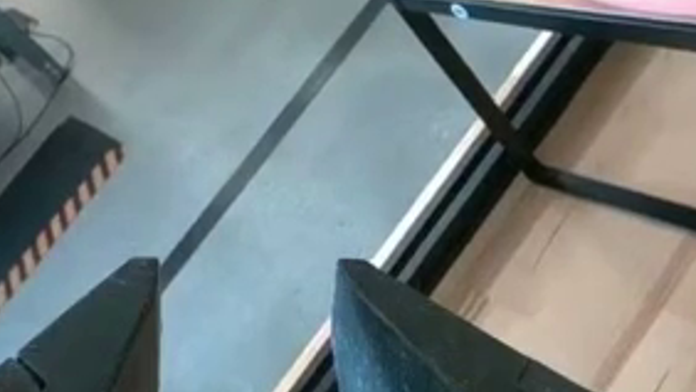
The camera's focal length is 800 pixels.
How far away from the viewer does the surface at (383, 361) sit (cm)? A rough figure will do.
Approximately 9 centimetres.

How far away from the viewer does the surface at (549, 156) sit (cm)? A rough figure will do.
Approximately 44 centimetres.

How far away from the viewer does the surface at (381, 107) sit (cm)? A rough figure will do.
Approximately 191 centimetres.

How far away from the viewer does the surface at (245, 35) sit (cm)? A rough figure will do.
Approximately 245 centimetres.

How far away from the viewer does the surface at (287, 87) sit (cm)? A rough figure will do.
Approximately 217 centimetres.

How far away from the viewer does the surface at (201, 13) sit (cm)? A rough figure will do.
Approximately 269 centimetres.

